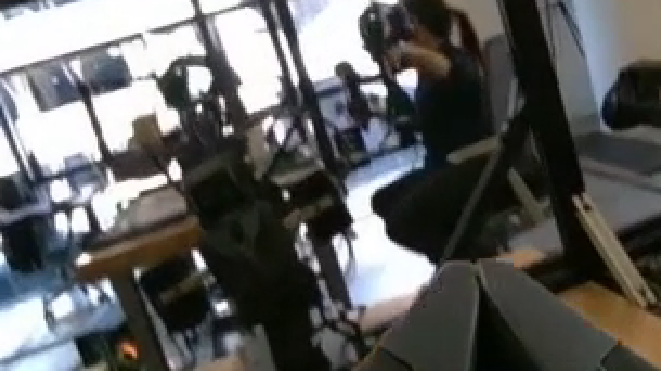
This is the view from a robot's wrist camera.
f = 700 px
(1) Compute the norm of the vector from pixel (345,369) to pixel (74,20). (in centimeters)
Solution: 398.4
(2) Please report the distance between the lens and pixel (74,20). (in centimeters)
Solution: 430.7
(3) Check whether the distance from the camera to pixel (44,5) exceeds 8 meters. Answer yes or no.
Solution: no
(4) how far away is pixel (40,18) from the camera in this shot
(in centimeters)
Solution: 431.1
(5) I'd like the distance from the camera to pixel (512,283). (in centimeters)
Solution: 9.2
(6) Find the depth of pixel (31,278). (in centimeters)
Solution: 433.0
